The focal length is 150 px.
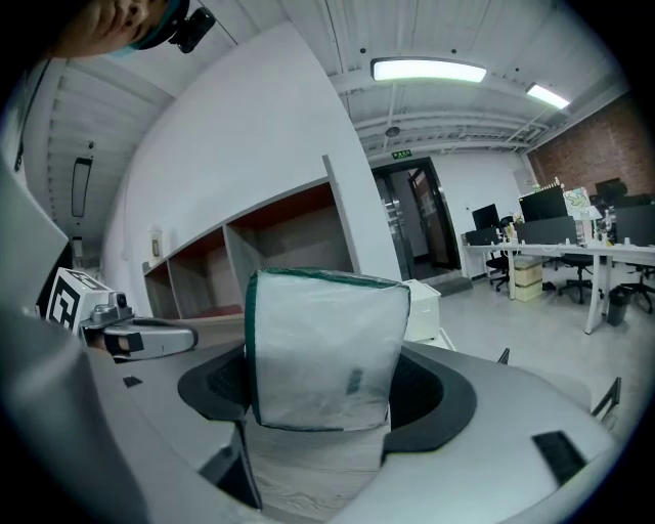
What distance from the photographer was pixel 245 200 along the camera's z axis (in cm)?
42.6

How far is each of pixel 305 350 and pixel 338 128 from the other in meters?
0.52

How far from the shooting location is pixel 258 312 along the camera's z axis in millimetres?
64

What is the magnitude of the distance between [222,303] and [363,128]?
2435 millimetres

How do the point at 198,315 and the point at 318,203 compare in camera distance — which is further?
the point at 198,315

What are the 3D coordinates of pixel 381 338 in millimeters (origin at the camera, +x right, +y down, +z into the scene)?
(28, 40, 74)

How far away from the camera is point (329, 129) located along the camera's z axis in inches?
14.41

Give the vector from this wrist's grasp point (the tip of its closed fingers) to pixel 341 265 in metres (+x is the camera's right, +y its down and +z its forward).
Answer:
(0.043, -0.043, 0.283)

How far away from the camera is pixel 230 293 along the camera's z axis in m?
0.47

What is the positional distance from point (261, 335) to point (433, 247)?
11.769 feet

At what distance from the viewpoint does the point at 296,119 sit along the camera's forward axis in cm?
37.9

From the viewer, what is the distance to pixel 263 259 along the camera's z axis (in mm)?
420

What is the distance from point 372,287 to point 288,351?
51mm

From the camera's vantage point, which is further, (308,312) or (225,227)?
(225,227)

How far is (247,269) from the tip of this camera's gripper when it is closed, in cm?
30.5

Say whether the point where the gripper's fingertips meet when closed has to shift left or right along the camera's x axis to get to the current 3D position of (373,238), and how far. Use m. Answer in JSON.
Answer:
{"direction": "right", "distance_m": 0.119}

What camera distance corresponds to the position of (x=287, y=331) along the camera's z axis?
6.5 centimetres

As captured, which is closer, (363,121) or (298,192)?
(298,192)

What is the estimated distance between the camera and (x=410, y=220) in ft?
9.56

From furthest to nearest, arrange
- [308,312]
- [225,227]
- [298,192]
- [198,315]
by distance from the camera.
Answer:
[198,315]
[225,227]
[298,192]
[308,312]

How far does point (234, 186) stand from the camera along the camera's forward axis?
431mm

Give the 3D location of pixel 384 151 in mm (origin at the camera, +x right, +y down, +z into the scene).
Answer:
(990, -1902, 2248)

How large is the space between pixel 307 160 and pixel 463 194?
3477mm

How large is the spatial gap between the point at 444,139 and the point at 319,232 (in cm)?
361.4

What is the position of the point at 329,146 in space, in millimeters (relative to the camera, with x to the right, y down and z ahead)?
(6, -319, 370)

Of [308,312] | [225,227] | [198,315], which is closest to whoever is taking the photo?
[308,312]

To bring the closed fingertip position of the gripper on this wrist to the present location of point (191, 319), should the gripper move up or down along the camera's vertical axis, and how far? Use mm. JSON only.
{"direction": "down", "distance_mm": 123}
